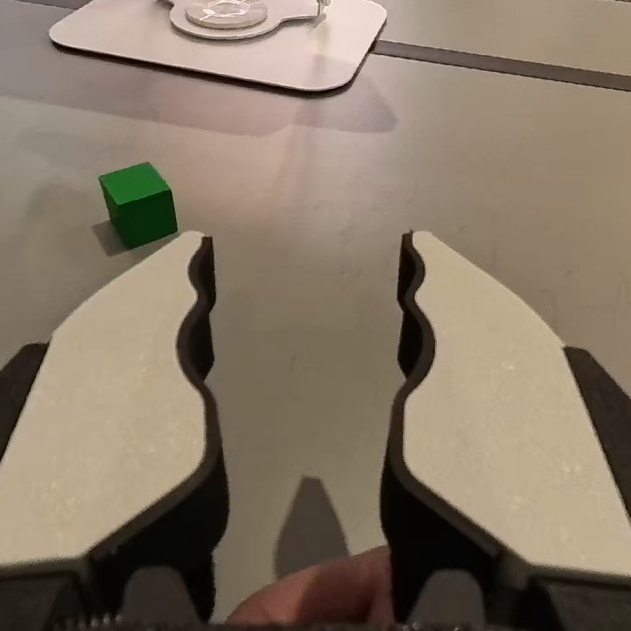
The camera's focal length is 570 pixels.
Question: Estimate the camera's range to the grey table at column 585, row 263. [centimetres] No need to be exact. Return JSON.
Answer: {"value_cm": 27}

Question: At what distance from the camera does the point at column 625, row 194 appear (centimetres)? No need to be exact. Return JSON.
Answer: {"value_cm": 30}

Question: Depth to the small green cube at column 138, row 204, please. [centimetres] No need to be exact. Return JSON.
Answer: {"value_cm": 25}

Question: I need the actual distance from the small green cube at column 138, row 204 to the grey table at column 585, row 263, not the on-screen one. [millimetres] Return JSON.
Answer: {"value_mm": 206}

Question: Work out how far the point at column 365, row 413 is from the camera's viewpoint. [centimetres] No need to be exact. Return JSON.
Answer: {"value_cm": 21}

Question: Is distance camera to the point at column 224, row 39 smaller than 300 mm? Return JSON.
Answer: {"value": false}

